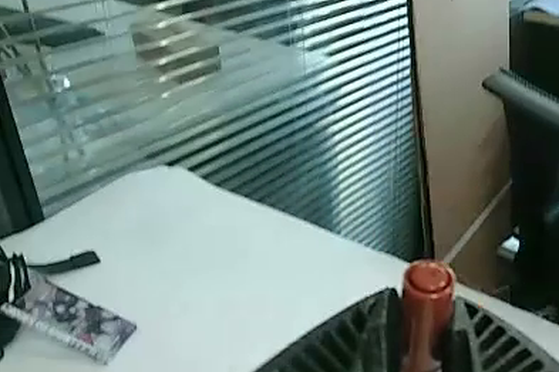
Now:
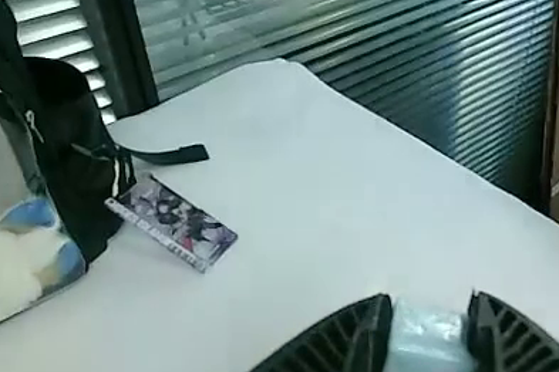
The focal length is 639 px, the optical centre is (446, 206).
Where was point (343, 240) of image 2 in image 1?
[242, 314]
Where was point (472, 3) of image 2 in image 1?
[339, 102]
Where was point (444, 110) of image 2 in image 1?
[326, 201]
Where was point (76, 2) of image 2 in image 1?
out of view
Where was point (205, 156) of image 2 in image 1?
[96, 260]
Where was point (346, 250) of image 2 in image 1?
[245, 322]
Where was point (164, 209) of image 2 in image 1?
[61, 309]
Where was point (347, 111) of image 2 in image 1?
[233, 206]
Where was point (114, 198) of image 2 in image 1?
[10, 303]
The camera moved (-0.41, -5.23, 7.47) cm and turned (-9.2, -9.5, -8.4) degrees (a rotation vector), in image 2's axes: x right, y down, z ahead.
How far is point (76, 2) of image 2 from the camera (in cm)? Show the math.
In image 1: out of view, so can't triangulate
Depth: about 63.0 cm
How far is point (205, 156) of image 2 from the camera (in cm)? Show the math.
In image 1: (96, 260)
Lens distortion: small
Corrected for the turn = (96, 260) rotated by (9.2, 9.5, 8.4) degrees = (225, 116)
Disparity in y = 116 - 156 = -40 px
Pixels from centre = 116 - 206 = -90 px
Depth = (focal length * move down - pixels from centre * move ahead) / disparity = (639 * (-5.23) - (-90) * 7.47) / (-40) = (-3341.97 - (-672.3)) / (-40) = -2669.67 / (-40) = 66.7 cm
